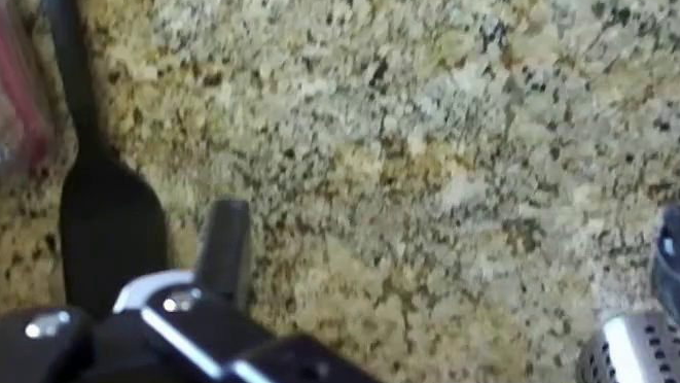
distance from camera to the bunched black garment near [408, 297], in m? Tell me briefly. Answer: I can't answer that: there isn't a bunched black garment in the photo.
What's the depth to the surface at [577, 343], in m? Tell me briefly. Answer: Measured from the camera, the surface at [577, 343] is 0.623 m away.
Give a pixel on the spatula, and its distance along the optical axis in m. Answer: [105, 209], 0.624 m
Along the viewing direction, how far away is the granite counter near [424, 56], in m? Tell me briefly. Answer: In camera coordinates, the granite counter near [424, 56] has a depth of 0.540 m.
